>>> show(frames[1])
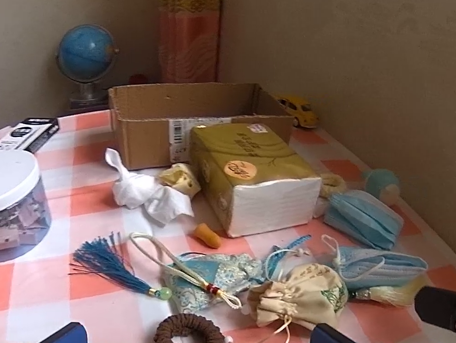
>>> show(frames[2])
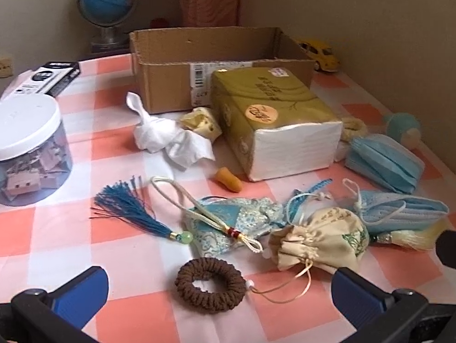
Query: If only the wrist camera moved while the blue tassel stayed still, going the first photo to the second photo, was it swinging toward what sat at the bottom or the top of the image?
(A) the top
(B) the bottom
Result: (B) the bottom
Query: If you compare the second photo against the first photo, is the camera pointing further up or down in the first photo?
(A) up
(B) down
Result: (A) up
